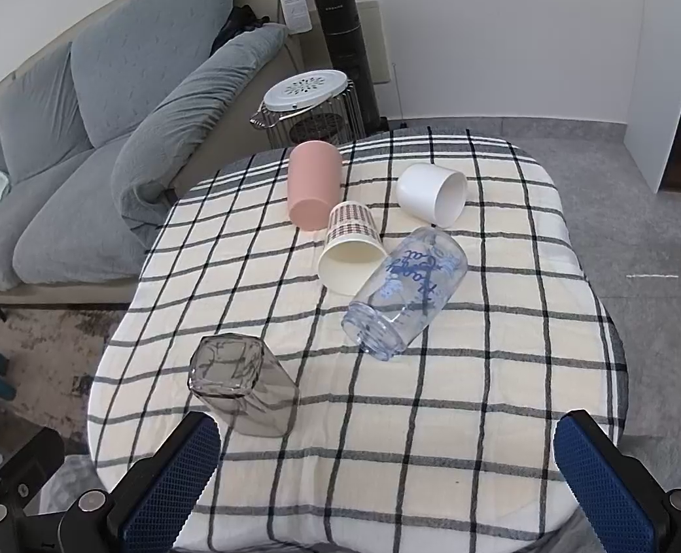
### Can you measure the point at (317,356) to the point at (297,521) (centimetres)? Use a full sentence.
The actual distance between the point at (317,356) and the point at (297,521) is close to 15.9 centimetres.

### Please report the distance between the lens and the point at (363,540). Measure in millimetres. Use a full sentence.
From the lens, the point at (363,540) is about 264 millimetres away.

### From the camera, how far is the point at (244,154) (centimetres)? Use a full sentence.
From the lens, the point at (244,154) is about 84.8 centimetres away.

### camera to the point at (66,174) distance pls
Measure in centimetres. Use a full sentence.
Along the camera's viewing axis, the point at (66,174) is 124.3 centimetres out.

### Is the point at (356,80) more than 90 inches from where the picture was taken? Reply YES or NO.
NO

